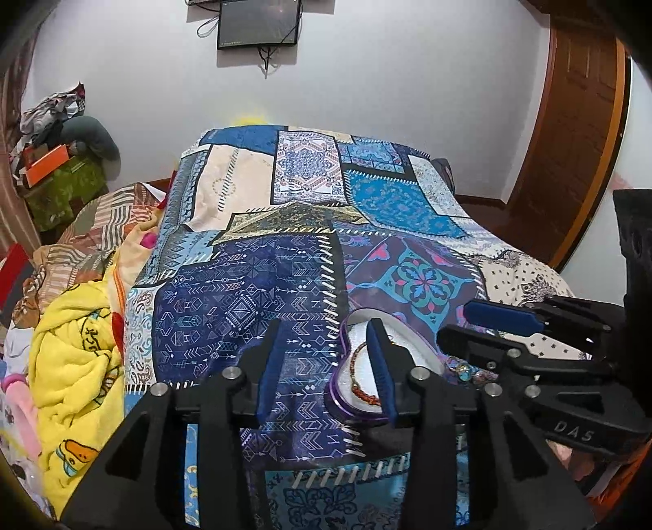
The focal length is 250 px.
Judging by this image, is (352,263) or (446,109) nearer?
(352,263)

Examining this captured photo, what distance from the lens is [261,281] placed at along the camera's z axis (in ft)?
0.809

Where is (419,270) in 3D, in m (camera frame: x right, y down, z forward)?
(0.114, 0.009, 0.293)

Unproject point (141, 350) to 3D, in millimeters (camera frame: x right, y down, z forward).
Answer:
(-205, 96, 207)

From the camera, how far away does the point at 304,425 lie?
0.544 feet

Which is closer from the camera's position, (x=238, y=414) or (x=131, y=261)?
(x=238, y=414)

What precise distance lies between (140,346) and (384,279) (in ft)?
0.948

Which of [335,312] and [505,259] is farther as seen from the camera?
[505,259]

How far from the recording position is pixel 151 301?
0.232 m

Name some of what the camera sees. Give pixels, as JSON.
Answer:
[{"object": "yellow blanket", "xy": [77, 362]}]

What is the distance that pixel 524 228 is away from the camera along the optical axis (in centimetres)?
160.8

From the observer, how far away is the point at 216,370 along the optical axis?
7.30 inches

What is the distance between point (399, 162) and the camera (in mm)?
690

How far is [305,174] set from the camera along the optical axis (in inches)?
23.03

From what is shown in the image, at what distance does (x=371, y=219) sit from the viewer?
0.418 metres

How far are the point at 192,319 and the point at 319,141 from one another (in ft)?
2.029

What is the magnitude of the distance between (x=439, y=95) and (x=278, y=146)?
1265 mm

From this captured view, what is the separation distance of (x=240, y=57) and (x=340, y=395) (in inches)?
57.09
